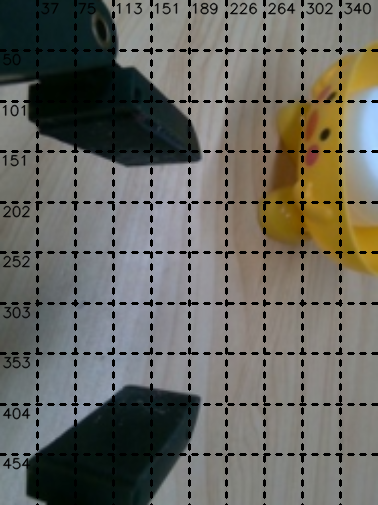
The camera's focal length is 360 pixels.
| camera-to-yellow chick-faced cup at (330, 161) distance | 15.4 cm. |
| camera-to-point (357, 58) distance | 16.7 cm. |
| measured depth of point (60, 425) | 13.2 cm. |
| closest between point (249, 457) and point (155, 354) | Point (155, 354). |
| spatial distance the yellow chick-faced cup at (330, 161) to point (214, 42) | 9.8 cm. |
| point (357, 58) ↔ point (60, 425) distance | 20.2 cm. |
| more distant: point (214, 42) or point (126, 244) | Point (214, 42). |
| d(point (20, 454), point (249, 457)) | 10.9 cm. |
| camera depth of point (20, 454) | 12.4 cm. |
